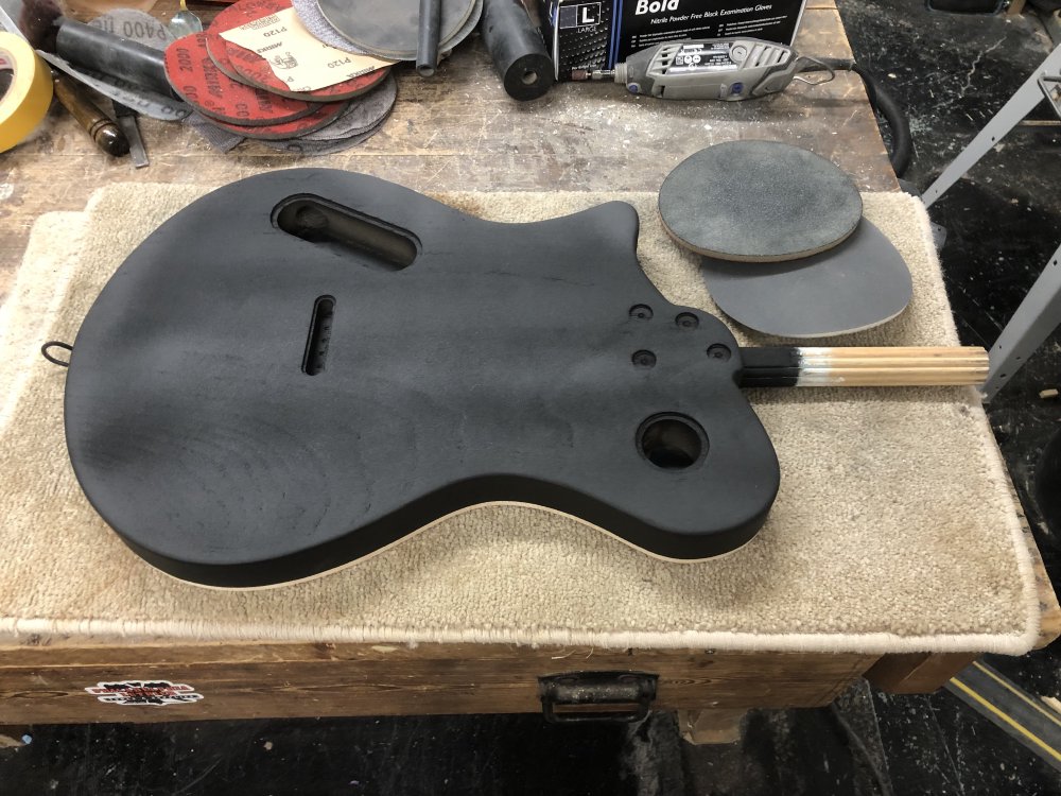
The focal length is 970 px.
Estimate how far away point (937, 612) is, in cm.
61.3
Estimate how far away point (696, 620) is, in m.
0.619
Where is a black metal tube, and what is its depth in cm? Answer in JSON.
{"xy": [112, 55], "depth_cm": 87.7}
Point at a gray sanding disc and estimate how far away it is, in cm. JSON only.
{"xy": [816, 289], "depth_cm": 70.1}
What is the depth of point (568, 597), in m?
0.627
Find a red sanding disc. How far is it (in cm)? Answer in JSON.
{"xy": [276, 85], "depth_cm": 85.3}
